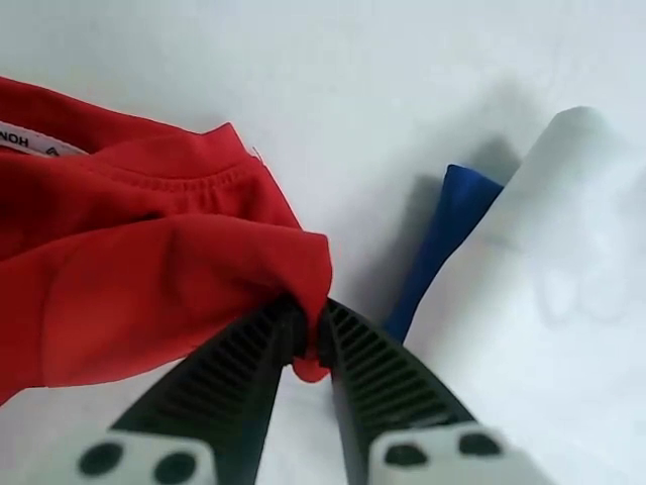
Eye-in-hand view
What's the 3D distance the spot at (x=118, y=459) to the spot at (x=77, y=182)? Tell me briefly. approx 10.7 cm
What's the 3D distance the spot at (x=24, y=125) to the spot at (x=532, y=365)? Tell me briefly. approx 18.5 cm
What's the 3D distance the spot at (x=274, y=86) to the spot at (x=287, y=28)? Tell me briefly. approx 2.3 cm
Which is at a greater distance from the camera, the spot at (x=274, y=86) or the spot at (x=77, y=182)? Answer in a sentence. The spot at (x=274, y=86) is deeper.
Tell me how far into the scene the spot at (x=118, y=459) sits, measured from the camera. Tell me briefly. Depth: 7.0 cm.
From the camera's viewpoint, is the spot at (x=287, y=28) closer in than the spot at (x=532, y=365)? No
